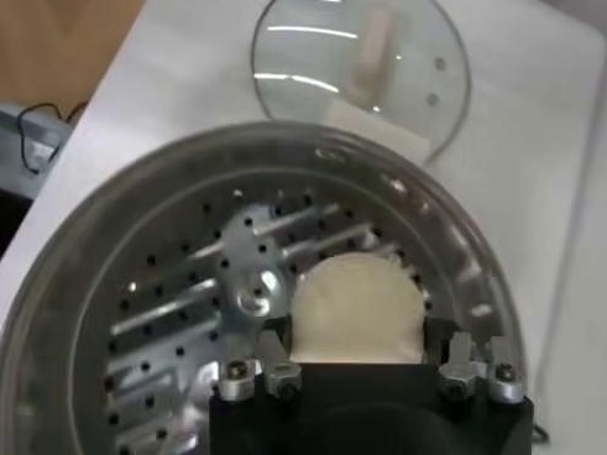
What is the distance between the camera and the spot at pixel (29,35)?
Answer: 1.208 m
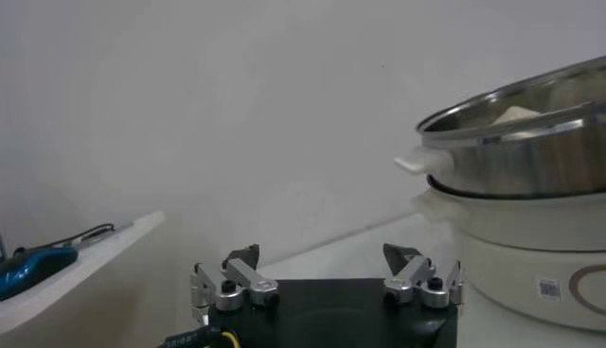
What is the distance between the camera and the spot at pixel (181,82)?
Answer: 0.633 m
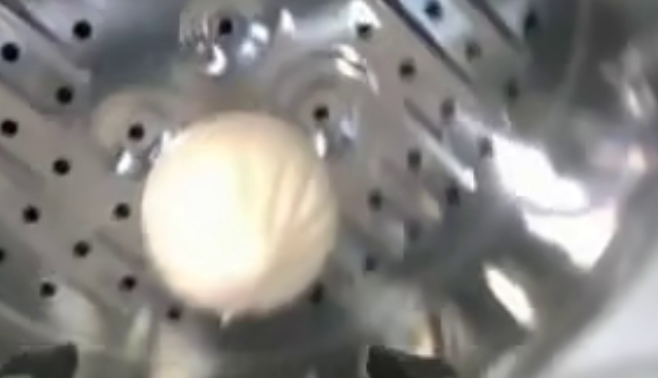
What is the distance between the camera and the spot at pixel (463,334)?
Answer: 0.300 m
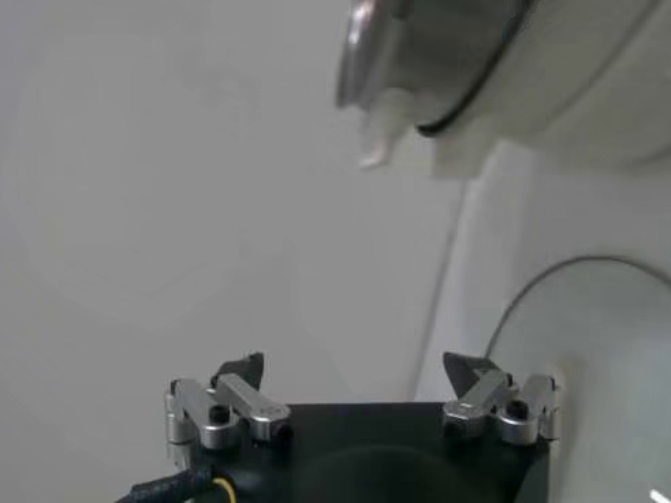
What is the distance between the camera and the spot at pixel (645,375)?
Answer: 0.279 m
